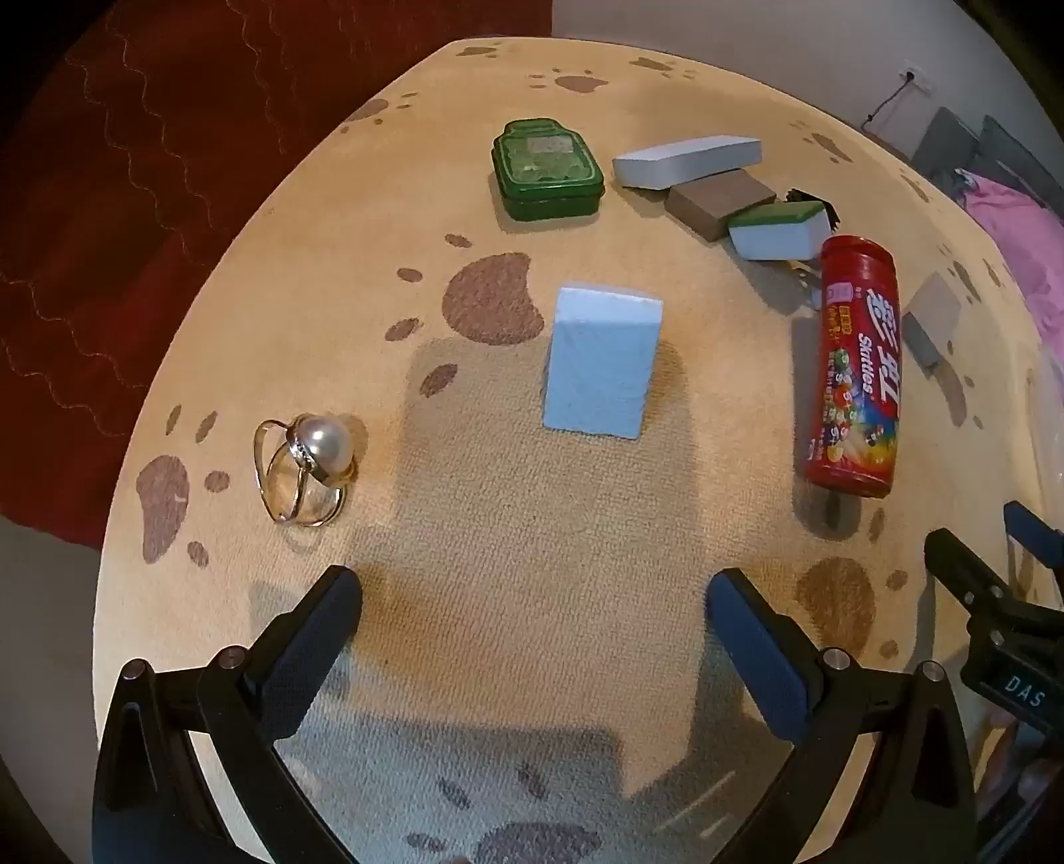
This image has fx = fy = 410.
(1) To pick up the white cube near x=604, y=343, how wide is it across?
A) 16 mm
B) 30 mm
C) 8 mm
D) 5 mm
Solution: B)
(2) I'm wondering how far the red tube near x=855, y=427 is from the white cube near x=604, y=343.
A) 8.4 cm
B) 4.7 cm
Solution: A)
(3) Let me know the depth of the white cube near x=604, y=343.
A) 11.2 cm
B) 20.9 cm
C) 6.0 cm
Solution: A)
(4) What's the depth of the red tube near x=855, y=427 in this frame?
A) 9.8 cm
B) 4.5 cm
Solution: A)
